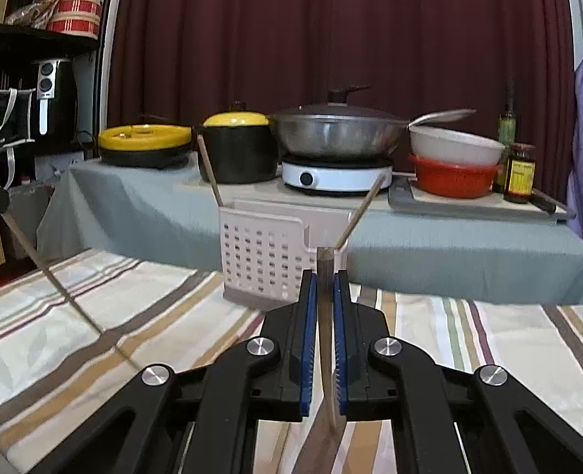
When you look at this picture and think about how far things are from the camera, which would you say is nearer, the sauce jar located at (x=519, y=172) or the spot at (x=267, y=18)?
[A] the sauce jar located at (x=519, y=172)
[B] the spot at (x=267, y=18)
A
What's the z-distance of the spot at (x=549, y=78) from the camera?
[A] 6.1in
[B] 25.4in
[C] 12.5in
B
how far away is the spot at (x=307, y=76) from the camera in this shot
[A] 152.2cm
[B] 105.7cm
B
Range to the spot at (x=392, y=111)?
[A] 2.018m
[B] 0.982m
B
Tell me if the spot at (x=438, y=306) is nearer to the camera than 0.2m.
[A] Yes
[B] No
B
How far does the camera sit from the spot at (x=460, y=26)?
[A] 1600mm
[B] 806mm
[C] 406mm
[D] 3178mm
B
